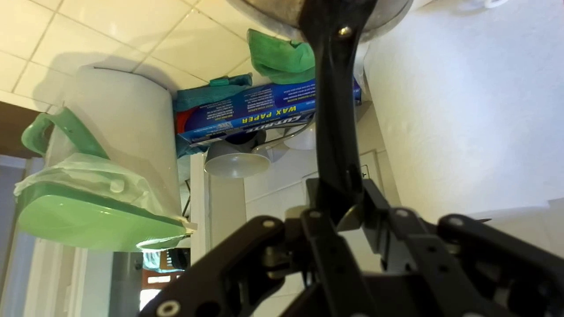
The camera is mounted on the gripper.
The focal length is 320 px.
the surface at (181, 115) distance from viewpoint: 562 mm.
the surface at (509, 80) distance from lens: 375 mm.
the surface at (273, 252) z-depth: 116 mm.
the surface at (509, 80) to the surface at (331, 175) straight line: 342 mm.
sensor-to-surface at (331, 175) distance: 151 mm.
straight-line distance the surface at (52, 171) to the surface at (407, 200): 417 mm.
